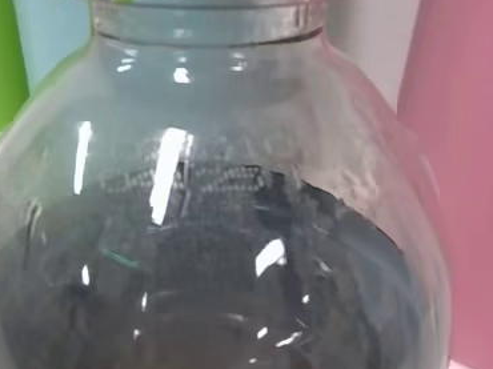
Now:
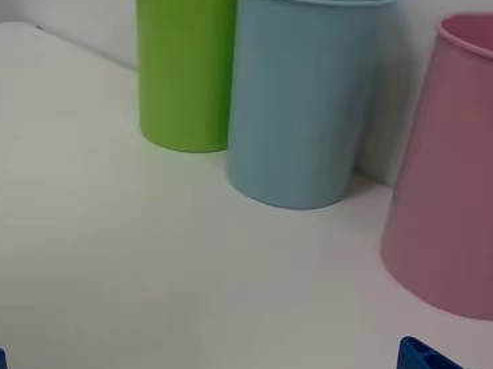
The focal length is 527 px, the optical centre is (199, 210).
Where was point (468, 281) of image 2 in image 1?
out of view
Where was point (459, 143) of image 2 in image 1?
out of view
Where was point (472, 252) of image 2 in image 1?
out of view
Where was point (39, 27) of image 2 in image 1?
out of view
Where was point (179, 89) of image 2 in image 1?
out of view
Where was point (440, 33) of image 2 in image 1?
out of view
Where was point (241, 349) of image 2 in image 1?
out of view
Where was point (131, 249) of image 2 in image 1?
out of view
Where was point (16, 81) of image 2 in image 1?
out of view
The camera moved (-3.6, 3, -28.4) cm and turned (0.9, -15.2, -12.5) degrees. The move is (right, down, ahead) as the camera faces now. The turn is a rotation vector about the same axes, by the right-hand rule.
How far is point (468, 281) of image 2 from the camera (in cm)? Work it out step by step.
Same point in image 1: out of view, so can't triangulate
Depth by eye: about 44.2 cm
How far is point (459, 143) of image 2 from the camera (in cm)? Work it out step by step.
Same point in image 1: out of view, so can't triangulate
Depth by eye: about 40.1 cm
